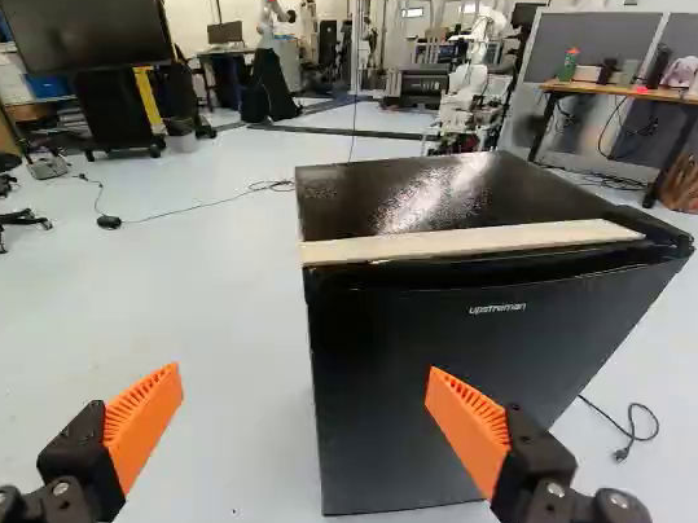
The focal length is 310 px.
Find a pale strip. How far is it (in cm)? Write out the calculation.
Pixel: (464, 242)
Endpoints: (300, 255), (631, 229)
Size in pixels = sqrt((631 - 300)^2 + (255 - 229)^2) = 332 px
True size: about 43.2 cm
Depth = focal length * true size / size in pixels = 310 * 43.2 / 332 = 40.3 cm
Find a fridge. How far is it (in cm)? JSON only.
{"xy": [386, 382], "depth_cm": 47.5}
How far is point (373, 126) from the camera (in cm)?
473.6
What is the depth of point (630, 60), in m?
2.151
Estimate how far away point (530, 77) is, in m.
2.638
